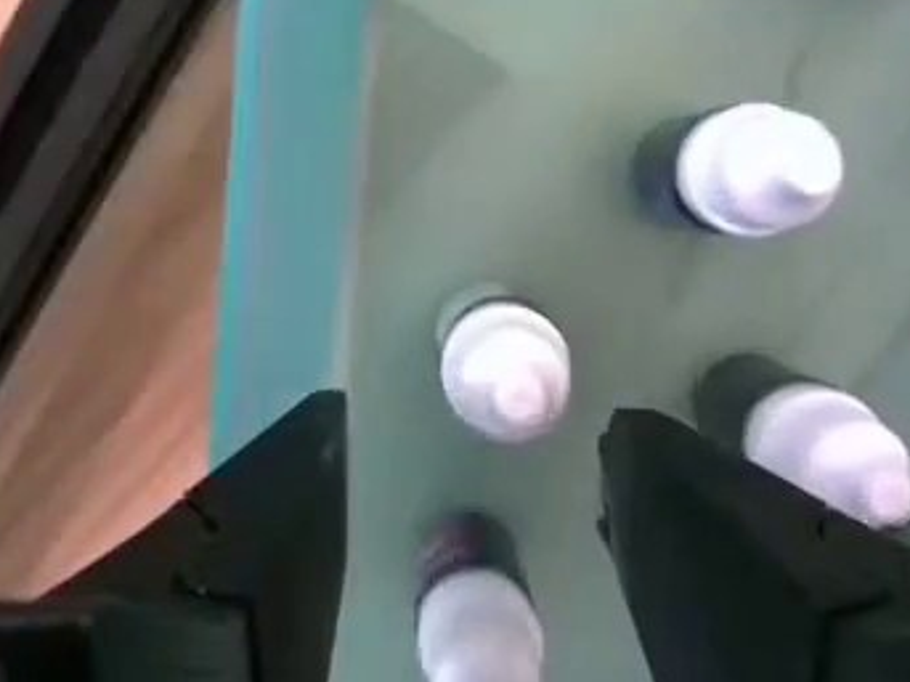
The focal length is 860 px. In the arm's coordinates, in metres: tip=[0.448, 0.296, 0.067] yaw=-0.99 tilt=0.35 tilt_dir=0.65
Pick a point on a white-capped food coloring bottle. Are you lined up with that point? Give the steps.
White-capped food coloring bottle: pixel (478, 627)
Where the gripper would land: (486, 430)
Offset right in the picture ≈ -0.001 m
Offset up in the picture ≈ -0.027 m
Picture right, in the arm's axes = (cos(yaw), sin(yaw)) = (cos(-0.99), sin(-0.99)) = (0.549, -0.836)
Picture up, in the arm's axes = (-sin(yaw), cos(yaw)) = (0.836, 0.549)
Move = offset right × picture right + offset up × picture up = -0.001 × (0.549, -0.836) + (-0.027) × (0.836, 0.549) = (-0.023, -0.014) m
Target = tip + move = (0.448, 0.296) + (-0.023, -0.014) = (0.425, 0.282) m
Distance to move = √((-0.023)² + (-0.014)²) = 0.027 m
Lined up (within 0.02 m)? 0.027 ≥ 0.02, so no
